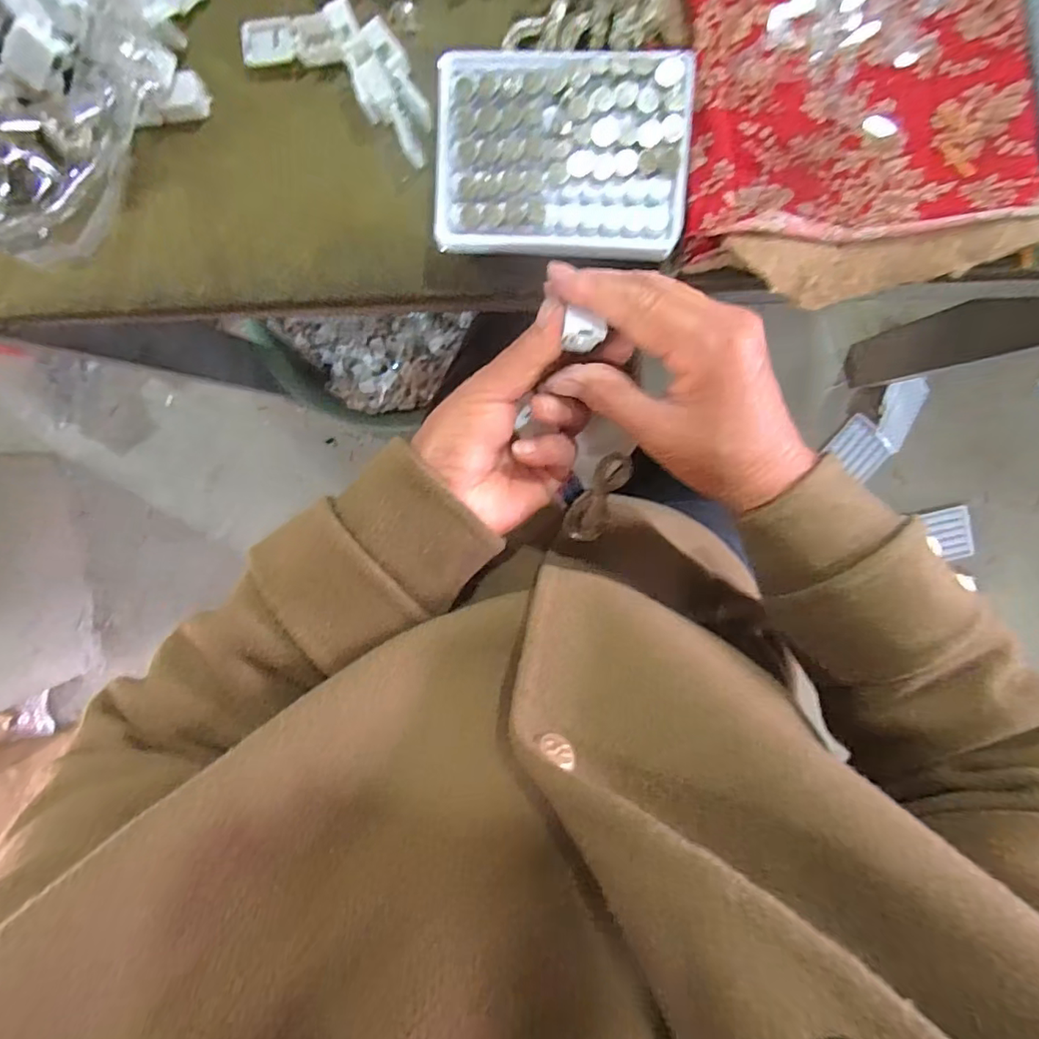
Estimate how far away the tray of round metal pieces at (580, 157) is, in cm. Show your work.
Edge pixels: (435, 152), (689, 152)
True size ≈ 13.6 cm
Size in the image = 689 − 435 = 254 px
Focal length ≈ 540 px
Distance from the camera = focal length × true size / size in the image = 540 × 13.6 / 254 = 28.9 cm
